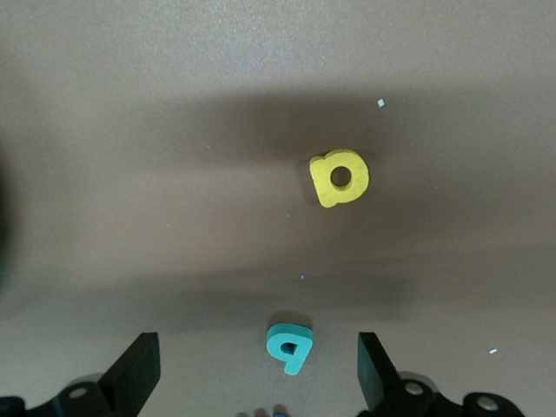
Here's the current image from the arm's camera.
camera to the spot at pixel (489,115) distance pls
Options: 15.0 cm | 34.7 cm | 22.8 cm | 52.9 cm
15.0 cm
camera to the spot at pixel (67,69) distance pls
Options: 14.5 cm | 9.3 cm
14.5 cm
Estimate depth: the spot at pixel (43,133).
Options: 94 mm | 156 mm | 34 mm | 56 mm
156 mm
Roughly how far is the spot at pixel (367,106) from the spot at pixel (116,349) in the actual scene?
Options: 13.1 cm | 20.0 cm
20.0 cm
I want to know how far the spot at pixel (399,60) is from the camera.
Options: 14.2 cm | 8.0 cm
14.2 cm
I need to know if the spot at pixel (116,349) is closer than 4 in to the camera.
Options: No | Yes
No
